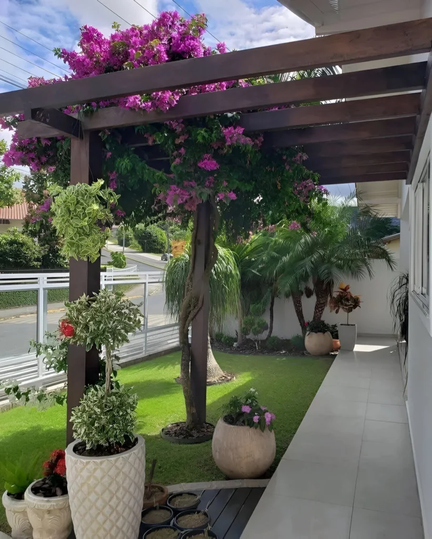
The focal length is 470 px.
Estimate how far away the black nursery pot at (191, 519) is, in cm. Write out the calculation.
Endpoints: (173, 522), (209, 518)
Physical size ≈ 22.0 cm
Size in the image = √((209 - 173)² + (522 - 518)²) = 36 px
Distance = focal length × physical size / size in the image = 470 × 22.0 / 36 = 287.2 cm
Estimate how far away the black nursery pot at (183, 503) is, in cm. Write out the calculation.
Endpoints: (166, 504), (200, 498)
Physical size ≈ 22.1 cm
Size in the image = √((200 - 166)² + (504 - 498)²) = 35 px
Distance = focal length × physical size / size in the image = 470 × 22.1 / 35 = 296.8 cm
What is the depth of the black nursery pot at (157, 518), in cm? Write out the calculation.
Endpoints: (141, 519), (173, 513)
Physical size ≈ 19.8 cm
Size in the image = √((173 - 141)² + (519 - 513)²) = 33 px
Distance = focal length × physical size / size in the image = 470 × 19.8 / 33 = 282.0 cm
